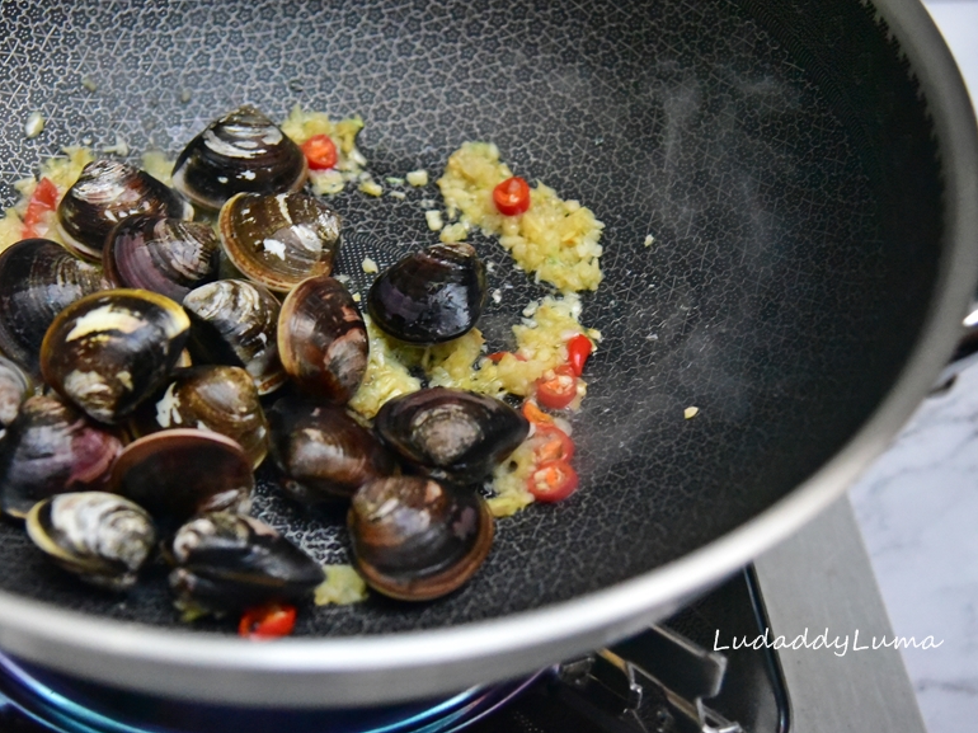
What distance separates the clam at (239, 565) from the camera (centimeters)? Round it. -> 40 centimeters
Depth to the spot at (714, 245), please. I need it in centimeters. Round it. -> 49 centimeters
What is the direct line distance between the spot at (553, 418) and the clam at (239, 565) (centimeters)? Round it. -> 12 centimeters
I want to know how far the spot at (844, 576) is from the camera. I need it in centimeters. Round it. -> 48 centimeters
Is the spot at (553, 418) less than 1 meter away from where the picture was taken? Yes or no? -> yes
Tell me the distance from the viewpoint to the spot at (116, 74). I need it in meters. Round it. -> 0.54 meters
